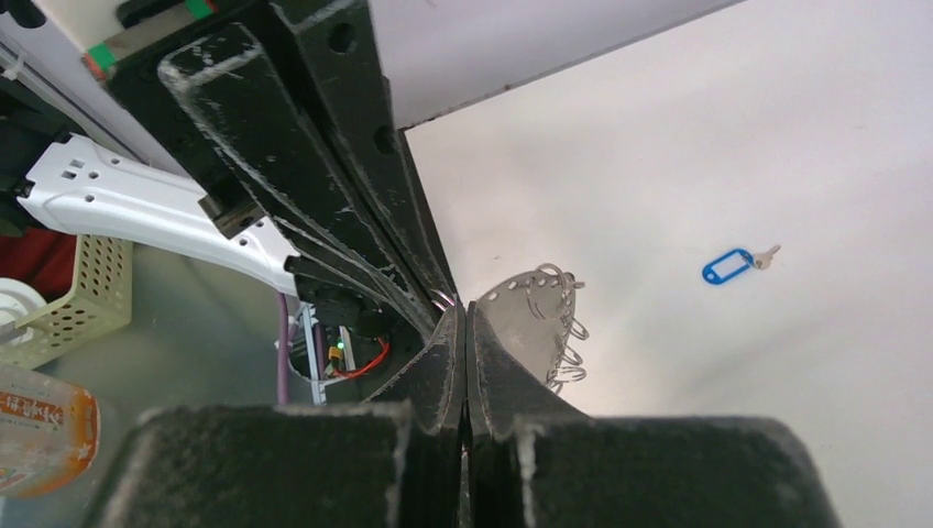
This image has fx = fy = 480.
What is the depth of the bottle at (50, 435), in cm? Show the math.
Actual size ≈ 10.5 cm
Endpoints: (50, 377), (50, 491)
Apparent size = 491 - 377 = 114 px
Distance from the camera = focal length * actual size / apparent size = 480 * 10.5 / 114 = 44.2 cm
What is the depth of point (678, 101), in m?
0.549
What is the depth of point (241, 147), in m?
0.116
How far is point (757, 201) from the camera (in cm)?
46.6
